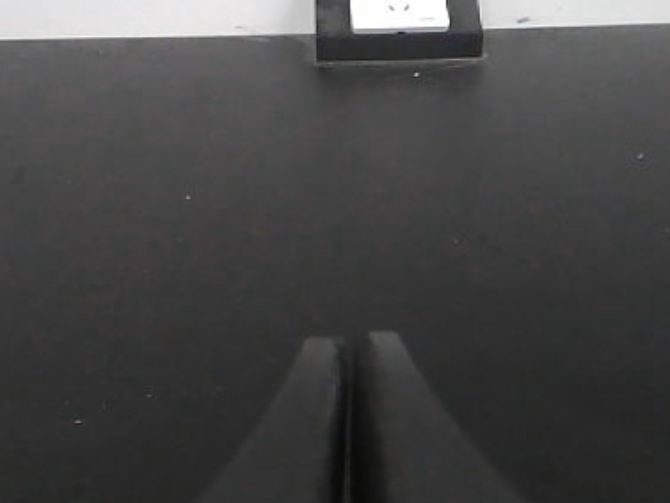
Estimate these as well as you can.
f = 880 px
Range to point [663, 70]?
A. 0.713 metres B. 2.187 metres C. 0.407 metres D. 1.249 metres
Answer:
A
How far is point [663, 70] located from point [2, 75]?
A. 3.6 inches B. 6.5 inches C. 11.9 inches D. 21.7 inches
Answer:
D
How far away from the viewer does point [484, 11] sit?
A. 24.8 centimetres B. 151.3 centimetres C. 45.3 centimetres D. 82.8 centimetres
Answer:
D
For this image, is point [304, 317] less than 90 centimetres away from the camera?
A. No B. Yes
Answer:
B
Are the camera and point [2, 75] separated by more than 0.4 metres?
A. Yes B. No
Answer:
A
